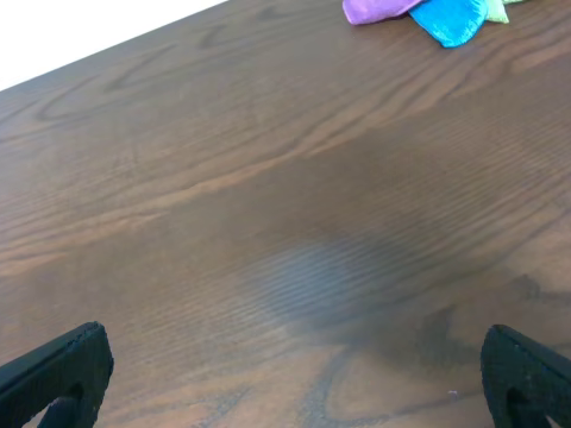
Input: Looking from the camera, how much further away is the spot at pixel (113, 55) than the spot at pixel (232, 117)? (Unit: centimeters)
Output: The depth gap between the spot at pixel (232, 117) and the farther spot at pixel (113, 55) is 12.9 cm.
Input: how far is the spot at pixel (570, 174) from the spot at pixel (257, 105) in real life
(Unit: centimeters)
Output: The segment joining the spot at pixel (257, 105) and the spot at pixel (570, 174) has a length of 30.6 cm.
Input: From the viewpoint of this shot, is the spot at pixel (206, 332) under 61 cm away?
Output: Yes.
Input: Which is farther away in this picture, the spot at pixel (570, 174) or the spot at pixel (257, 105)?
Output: When the spot at pixel (570, 174) and the spot at pixel (257, 105) are compared by camera distance, the farther is the spot at pixel (257, 105).
